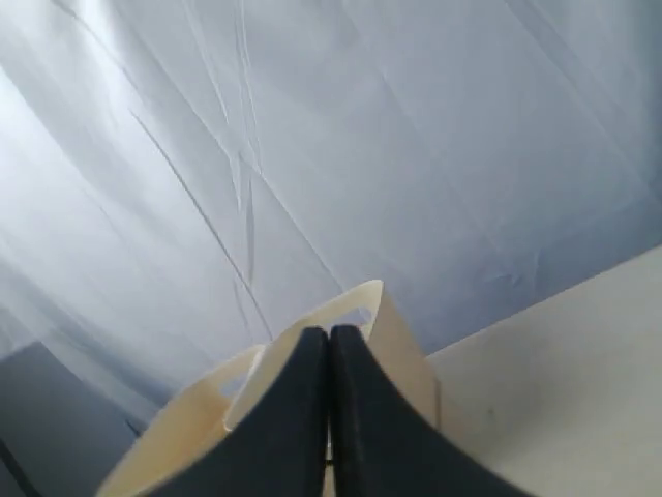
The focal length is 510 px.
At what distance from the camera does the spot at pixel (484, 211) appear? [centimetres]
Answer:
77.0 cm or so.
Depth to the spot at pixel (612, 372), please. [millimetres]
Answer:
It's about 478 mm away.
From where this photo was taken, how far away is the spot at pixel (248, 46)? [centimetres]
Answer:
Close to 77.4 cm.
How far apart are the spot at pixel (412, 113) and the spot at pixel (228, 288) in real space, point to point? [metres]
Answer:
Best guess: 0.439 m.
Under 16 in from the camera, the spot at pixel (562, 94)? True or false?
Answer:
false
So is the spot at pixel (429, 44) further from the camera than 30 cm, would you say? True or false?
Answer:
true
